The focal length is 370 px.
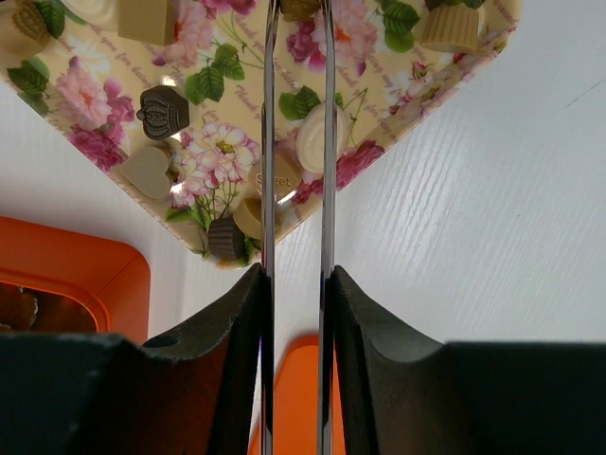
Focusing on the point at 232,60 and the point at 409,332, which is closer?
the point at 409,332

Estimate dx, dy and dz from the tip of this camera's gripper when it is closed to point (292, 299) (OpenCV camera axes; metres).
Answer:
(-0.006, 0.030, 0.100)

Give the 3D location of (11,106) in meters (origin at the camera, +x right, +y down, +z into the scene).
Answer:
(-0.166, -0.068, 0.208)

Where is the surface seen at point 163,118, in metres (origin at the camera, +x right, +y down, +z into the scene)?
(-0.072, -0.056, 0.189)

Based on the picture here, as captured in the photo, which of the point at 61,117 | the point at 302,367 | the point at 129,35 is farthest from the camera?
the point at 302,367

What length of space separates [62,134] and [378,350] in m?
0.207

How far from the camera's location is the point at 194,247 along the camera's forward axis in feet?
0.723

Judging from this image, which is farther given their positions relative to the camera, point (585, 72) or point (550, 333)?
point (550, 333)

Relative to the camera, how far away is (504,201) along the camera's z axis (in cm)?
21.5

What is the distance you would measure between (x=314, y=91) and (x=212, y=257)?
112mm

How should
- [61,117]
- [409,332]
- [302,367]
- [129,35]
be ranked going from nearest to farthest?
[409,332] → [129,35] → [61,117] → [302,367]

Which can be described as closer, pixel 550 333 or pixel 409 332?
pixel 409 332

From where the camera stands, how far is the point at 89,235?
0.239 metres

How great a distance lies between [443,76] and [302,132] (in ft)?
0.251

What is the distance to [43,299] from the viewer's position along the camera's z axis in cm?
22.6

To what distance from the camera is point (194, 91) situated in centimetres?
19.7

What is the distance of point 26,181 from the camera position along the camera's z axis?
0.226 meters

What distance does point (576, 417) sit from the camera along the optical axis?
0.099 feet

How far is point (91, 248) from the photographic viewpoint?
0.226 metres

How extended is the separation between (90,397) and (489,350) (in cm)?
3.5

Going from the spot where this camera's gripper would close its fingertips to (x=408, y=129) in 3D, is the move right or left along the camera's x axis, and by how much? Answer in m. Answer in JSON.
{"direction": "right", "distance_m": 0.055}

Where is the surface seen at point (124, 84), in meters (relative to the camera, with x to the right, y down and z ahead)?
(-0.097, -0.077, 0.198)

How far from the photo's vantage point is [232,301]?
10.0cm

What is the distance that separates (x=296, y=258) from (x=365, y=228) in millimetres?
47

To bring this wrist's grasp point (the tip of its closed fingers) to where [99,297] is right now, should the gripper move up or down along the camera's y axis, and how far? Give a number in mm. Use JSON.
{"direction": "down", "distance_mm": 19}

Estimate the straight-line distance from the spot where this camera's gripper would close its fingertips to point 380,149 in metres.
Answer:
0.084

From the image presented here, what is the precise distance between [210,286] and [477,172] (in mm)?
181
